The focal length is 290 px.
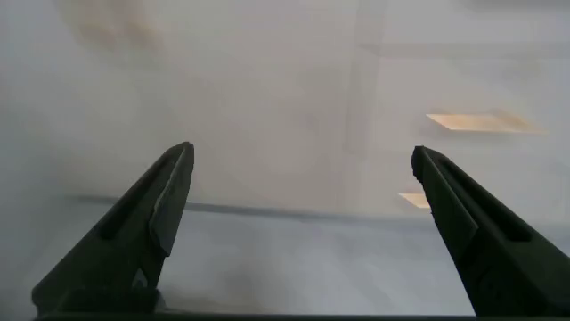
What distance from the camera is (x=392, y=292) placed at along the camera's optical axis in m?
0.688

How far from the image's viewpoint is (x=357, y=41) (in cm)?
45.2

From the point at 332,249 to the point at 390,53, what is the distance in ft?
1.667

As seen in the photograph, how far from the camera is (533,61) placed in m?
0.468

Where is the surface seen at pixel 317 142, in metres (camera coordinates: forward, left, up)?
(0.637, -0.071, 0.038)

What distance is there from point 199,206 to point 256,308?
0.350m

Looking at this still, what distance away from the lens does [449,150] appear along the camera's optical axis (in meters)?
0.630

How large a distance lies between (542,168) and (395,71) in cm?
48.6

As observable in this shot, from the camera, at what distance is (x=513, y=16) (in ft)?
1.361

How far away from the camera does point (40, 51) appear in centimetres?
49.0

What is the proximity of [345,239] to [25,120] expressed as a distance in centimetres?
79.2

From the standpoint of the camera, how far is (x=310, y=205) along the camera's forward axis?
0.833 m

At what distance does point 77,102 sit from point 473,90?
752mm

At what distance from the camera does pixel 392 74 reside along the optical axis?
1.626ft

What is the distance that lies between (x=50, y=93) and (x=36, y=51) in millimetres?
91

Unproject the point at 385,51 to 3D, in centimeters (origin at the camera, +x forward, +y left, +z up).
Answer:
(46.1, -15.9, 17.2)

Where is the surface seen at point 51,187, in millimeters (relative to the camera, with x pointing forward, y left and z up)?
(801, 652, -79)

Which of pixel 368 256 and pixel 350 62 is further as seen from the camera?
pixel 368 256

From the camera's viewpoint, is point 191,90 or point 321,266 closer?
point 191,90

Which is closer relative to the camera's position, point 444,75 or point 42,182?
point 444,75

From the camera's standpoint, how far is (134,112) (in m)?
0.594
